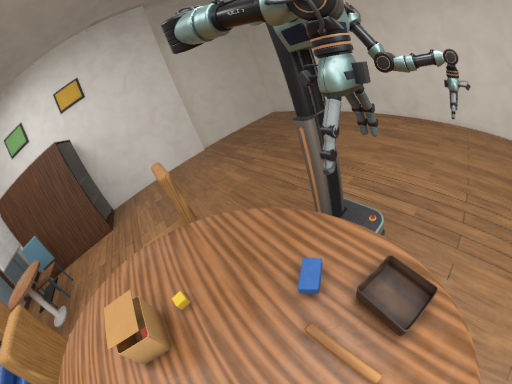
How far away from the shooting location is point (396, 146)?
2.097 meters

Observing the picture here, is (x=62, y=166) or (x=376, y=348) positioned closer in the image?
(x=376, y=348)

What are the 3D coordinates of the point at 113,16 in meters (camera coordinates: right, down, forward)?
(-3.056, -3.764, 2.336)

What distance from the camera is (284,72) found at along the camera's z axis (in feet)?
2.574

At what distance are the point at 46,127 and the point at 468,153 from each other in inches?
273.10

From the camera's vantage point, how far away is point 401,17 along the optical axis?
1639 mm

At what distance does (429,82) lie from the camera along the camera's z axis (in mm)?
1986

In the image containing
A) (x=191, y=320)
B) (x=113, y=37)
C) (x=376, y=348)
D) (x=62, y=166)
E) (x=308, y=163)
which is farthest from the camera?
(x=113, y=37)

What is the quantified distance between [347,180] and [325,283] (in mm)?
1724

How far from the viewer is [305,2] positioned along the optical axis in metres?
0.168

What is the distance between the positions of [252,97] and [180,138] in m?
2.283

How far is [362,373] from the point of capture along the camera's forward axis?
22.0 cm

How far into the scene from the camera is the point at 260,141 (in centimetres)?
374.5

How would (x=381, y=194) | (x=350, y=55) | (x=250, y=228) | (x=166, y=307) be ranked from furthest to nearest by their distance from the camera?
(x=381, y=194), (x=250, y=228), (x=166, y=307), (x=350, y=55)

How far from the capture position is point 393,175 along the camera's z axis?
1.718 metres

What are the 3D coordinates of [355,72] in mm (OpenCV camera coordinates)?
(134, -161, 216)

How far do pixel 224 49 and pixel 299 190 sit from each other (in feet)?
14.347

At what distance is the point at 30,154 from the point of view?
2207 mm

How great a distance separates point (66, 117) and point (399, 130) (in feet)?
19.687

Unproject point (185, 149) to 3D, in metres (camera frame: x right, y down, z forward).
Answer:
(-1.623, -0.978, 4.378)

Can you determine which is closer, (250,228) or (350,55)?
(350,55)

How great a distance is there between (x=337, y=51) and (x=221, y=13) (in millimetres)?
203

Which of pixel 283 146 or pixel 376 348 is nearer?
pixel 376 348
